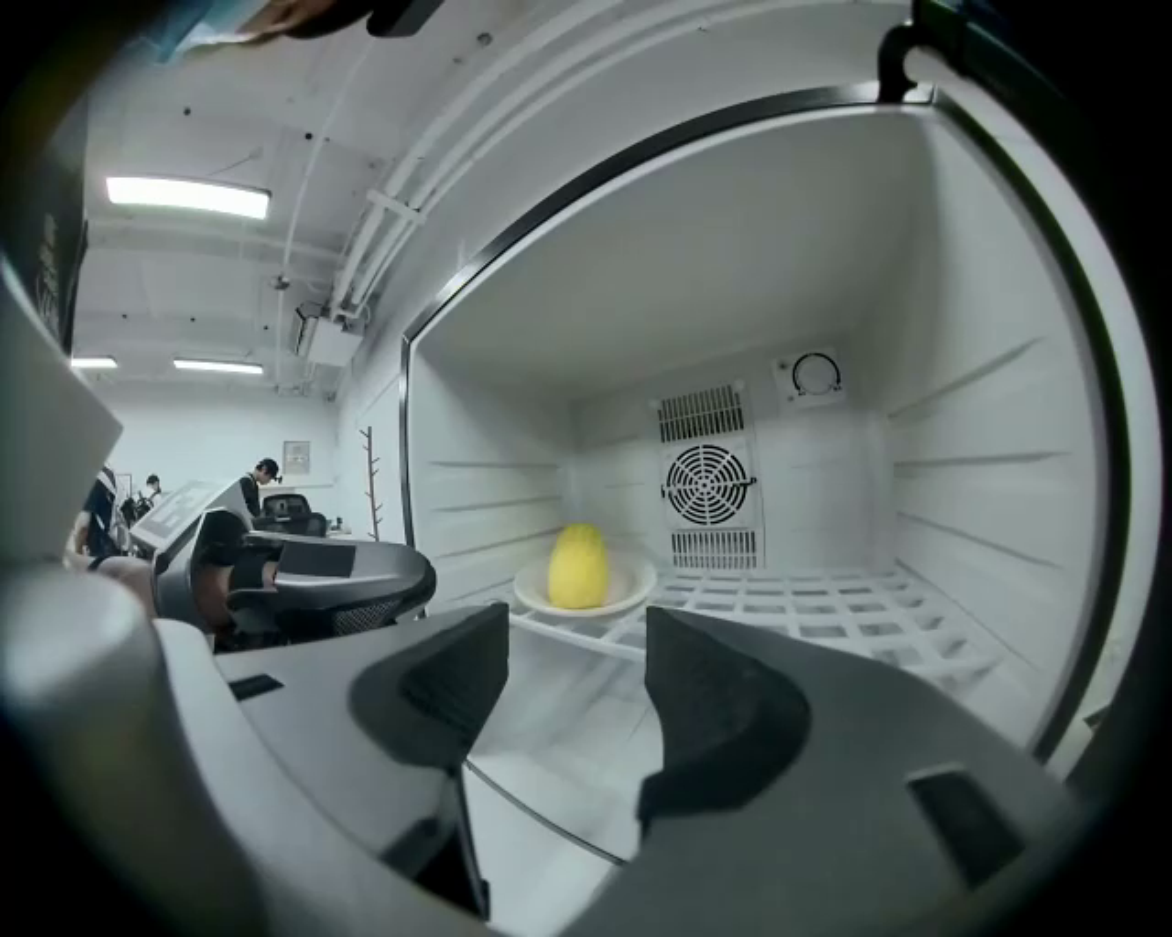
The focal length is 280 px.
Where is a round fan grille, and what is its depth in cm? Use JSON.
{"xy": [705, 485], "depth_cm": 26.2}
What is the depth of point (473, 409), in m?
0.257
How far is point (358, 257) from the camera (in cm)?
131.1
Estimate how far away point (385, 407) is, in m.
2.037
